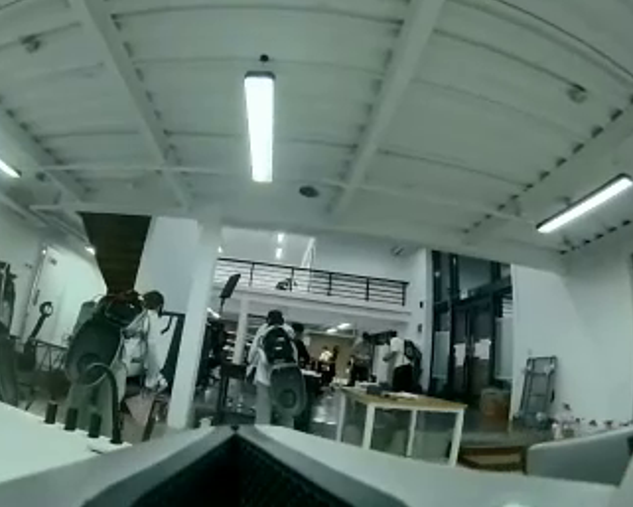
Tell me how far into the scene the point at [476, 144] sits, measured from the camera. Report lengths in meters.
Approx. 2.533 m

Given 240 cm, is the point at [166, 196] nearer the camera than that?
No

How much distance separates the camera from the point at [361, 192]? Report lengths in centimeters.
Approx. 345.4 cm

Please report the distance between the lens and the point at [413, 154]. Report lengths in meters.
Approx. 2.751 m

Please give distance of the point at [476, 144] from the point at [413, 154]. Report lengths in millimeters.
Approx. 556 mm

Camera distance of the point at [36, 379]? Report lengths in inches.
Approx. 88.6 in

